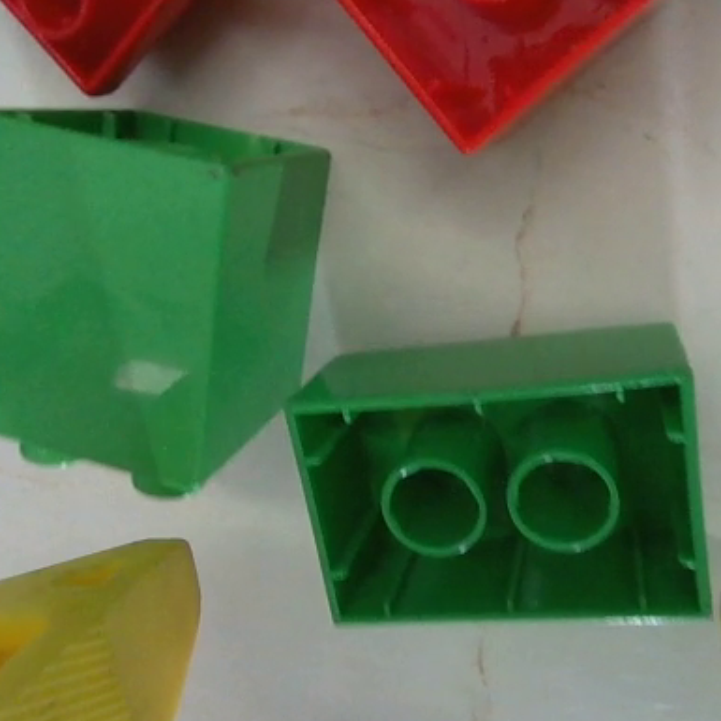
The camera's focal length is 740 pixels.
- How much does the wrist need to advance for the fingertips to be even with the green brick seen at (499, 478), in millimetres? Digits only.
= 7
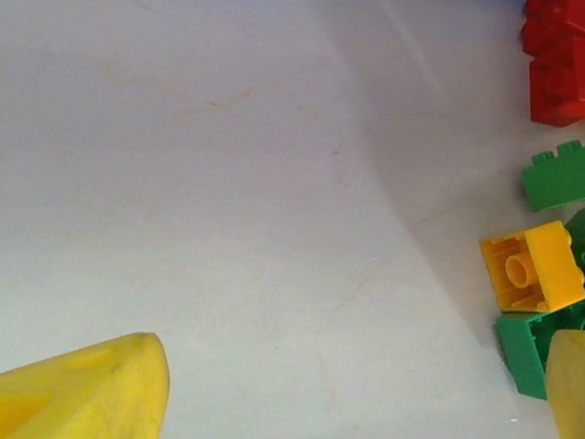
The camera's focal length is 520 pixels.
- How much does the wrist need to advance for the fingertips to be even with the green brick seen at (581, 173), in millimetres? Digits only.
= 117
